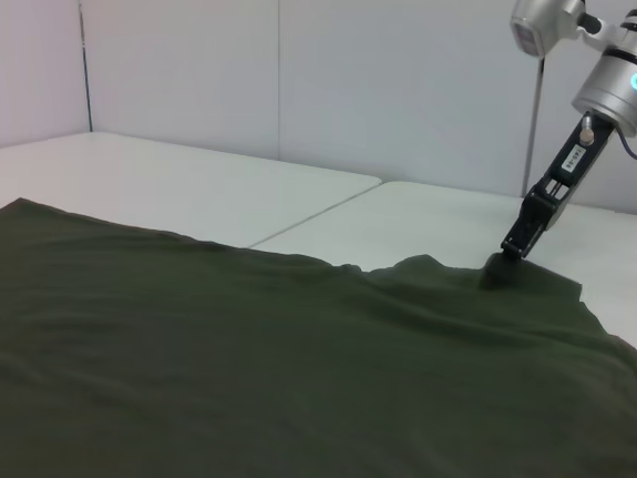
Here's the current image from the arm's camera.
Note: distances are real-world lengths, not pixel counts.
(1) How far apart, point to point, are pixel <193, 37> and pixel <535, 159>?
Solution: ~51.5 cm
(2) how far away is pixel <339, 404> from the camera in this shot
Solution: 38.5 cm, roughly.
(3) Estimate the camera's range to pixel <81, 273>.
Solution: 56.0 cm or so.
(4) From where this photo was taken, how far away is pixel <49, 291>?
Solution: It's roughly 52.8 cm from the lens.
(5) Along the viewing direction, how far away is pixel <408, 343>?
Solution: Somewhere near 45.6 cm.
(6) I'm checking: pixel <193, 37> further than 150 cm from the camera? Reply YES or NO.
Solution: NO.
